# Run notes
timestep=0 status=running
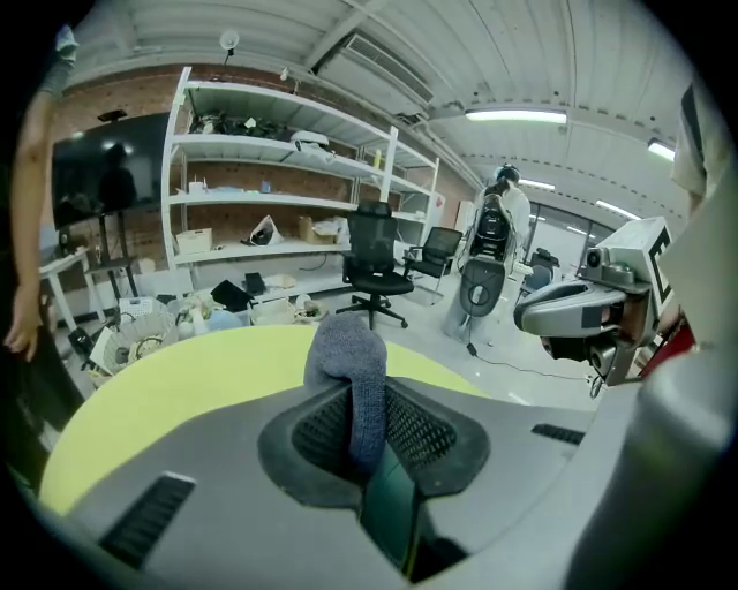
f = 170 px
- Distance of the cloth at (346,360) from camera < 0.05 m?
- No.
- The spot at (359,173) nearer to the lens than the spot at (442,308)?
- Yes.
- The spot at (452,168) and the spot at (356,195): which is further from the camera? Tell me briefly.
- The spot at (452,168) lies farther out.
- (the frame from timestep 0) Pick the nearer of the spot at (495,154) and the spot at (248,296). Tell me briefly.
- The spot at (248,296) is closest.
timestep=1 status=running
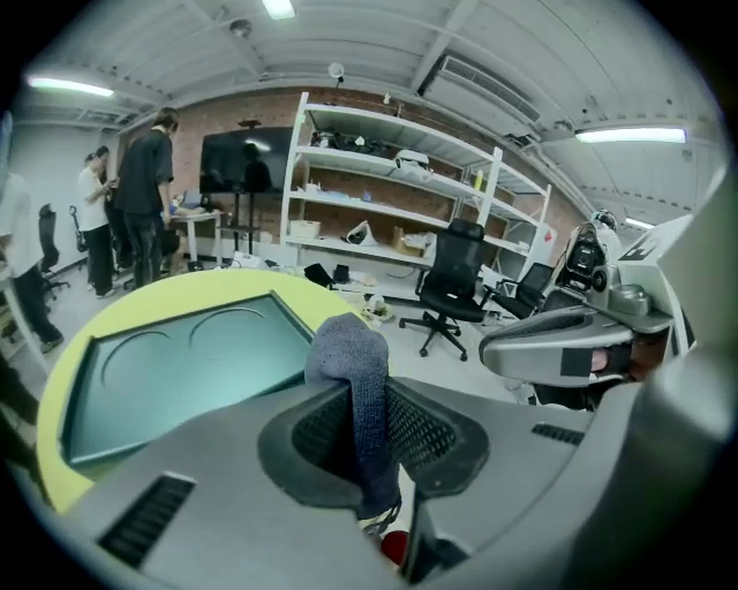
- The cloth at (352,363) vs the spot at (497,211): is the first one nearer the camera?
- Yes.
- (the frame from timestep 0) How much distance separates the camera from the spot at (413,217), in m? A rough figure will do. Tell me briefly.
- The depth is 2.5 m.
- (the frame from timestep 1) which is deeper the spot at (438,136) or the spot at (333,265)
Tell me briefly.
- The spot at (333,265) is deeper.
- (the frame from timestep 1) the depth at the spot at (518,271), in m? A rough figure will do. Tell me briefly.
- Roughly 2.2 m.
